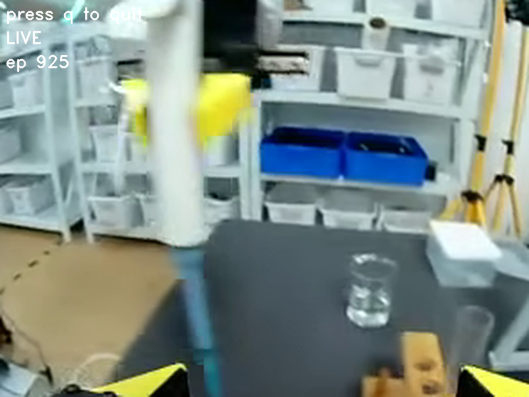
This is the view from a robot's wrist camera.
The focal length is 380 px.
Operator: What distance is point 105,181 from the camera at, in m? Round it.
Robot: 2.6
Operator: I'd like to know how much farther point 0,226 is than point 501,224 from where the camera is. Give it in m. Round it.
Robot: 0.6
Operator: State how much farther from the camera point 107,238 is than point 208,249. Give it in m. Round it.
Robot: 1.8
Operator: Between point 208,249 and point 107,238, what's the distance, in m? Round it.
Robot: 2.0
